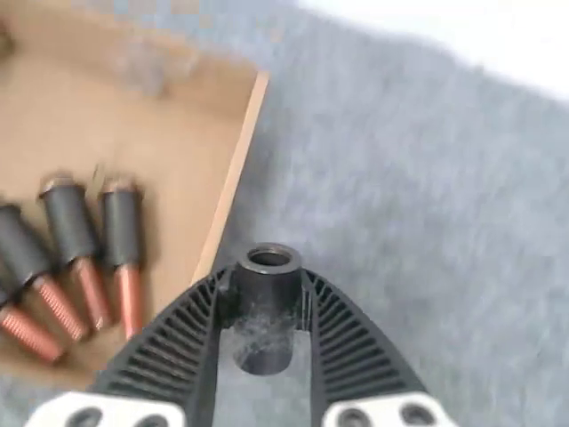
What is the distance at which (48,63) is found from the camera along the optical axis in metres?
0.224

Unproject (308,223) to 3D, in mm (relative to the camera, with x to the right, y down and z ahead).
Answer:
(9, 5, 224)

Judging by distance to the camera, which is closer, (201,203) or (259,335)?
(259,335)

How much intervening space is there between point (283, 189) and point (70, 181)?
108 millimetres

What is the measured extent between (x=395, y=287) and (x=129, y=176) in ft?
0.508

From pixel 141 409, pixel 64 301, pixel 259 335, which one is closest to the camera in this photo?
pixel 141 409

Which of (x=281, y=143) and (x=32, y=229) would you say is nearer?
(x=32, y=229)

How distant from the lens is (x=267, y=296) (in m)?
0.109

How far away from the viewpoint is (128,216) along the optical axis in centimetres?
18.6

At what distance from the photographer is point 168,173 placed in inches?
8.56

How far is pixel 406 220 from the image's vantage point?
0.790ft

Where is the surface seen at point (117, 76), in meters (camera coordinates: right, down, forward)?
(-0.096, -0.076, 0.220)

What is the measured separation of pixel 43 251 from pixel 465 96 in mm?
290

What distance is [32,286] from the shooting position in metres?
0.176

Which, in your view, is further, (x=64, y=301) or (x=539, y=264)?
(x=539, y=264)

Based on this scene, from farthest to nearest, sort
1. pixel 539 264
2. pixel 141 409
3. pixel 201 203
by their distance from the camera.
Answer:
pixel 539 264 → pixel 201 203 → pixel 141 409

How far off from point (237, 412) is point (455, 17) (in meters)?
0.301

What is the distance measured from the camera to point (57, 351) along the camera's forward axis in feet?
0.551

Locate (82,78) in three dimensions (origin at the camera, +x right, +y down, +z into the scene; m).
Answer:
(-0.120, -0.077, 0.229)

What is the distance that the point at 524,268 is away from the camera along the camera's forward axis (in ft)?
0.832

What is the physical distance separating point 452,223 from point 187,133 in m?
0.170

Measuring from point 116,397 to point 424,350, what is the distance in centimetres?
17.5

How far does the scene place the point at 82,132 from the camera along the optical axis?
0.217m
